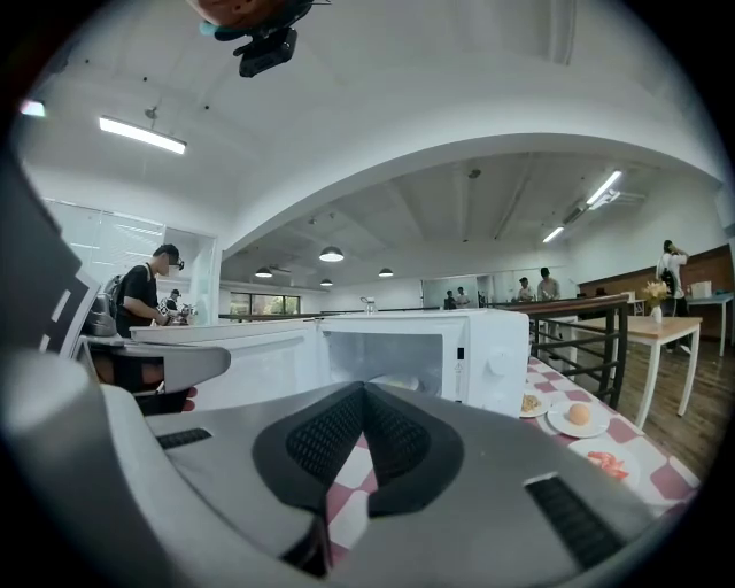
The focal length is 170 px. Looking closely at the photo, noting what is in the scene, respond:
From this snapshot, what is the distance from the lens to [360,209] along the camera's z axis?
297.4 centimetres

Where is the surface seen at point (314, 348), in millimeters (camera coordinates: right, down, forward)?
(-127, 136, 396)

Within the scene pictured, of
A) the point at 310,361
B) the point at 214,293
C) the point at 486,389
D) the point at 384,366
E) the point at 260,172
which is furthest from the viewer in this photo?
the point at 214,293

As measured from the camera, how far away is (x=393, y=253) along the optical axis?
4.460 meters

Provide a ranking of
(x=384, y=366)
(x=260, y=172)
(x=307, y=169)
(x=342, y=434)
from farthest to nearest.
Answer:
(x=260, y=172)
(x=307, y=169)
(x=384, y=366)
(x=342, y=434)

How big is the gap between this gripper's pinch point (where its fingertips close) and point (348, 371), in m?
0.480

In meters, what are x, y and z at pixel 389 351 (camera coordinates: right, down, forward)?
(0.080, 0.215, 0.599)

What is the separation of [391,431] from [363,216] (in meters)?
3.459

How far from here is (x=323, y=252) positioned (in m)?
2.955

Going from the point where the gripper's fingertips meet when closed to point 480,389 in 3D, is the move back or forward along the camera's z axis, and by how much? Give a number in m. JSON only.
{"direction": "forward", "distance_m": 0.125}

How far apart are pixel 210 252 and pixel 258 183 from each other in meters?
1.470

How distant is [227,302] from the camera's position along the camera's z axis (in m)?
3.847

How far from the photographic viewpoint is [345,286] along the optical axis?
15.381ft

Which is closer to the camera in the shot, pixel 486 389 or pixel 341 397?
pixel 341 397

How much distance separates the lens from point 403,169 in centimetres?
117.0

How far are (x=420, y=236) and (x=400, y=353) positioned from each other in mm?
3734

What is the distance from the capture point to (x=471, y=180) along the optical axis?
2105mm

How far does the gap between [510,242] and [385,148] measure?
409.8 cm

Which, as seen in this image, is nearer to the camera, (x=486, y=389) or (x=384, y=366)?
(x=486, y=389)

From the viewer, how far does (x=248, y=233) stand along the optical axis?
6.587ft

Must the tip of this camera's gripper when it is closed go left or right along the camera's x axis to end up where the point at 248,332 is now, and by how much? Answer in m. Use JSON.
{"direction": "left", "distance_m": 0.196}

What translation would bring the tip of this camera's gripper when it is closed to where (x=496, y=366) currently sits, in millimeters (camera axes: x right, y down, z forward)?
(200, 60, 107)

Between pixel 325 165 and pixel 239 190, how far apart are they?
83.59 inches

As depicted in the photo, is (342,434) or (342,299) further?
(342,299)

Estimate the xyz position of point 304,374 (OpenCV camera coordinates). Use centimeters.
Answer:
(-14.4, 19.2, 36.7)

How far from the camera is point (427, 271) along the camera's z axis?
4.140 meters

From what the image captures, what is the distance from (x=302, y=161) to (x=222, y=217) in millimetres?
1946
